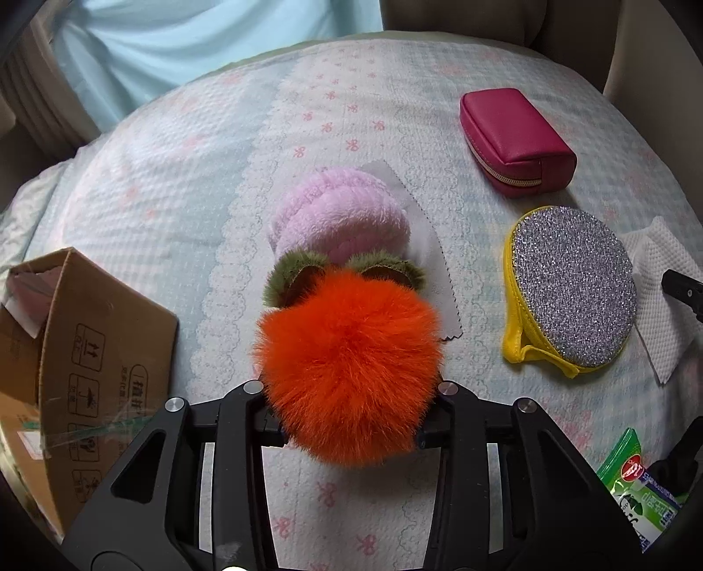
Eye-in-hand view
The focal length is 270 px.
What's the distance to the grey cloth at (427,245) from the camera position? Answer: approximately 6.2 in
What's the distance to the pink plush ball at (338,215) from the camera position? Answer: approximately 4.6 in
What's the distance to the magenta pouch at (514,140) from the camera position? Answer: approximately 5.6 in
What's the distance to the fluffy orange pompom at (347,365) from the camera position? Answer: approximately 2.6 in
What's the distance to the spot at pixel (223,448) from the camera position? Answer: approximately 2.0 in
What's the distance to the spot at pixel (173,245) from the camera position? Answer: approximately 7.8 in
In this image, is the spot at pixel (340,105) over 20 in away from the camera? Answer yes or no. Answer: no
